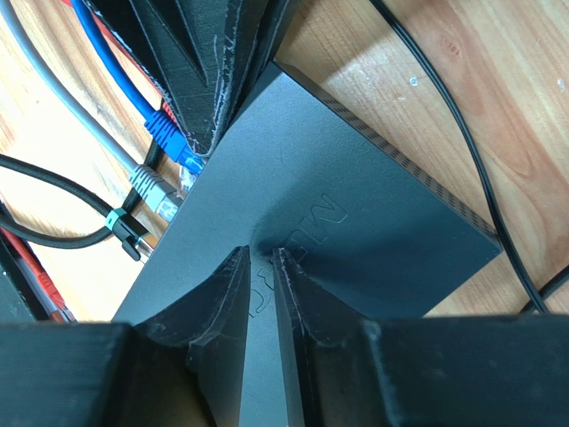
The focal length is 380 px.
Query: Which one is more distant from the lens: the point at (x=57, y=136) or the switch located at (x=338, y=205)?
Result: The point at (x=57, y=136) is the more distant one.
Query: depth of the point at (x=274, y=327)
Report lengths in m.
Result: Approximately 0.161 meters.
Query: farther from camera: the point at (x=251, y=94) or the point at (x=205, y=408)?
Result: Probably the point at (x=251, y=94).
Query: What depth does the camera see the point at (x=212, y=246) at? Report lengths in m.
Result: It's roughly 0.160 meters from the lens.
Query: distance from camera to the point at (x=249, y=182)? Report lengths in m.
Result: Estimated at 0.146 meters.
Query: Please verify whether the lens is less than 0.29 meters from the point at (x=369, y=169).
Result: yep
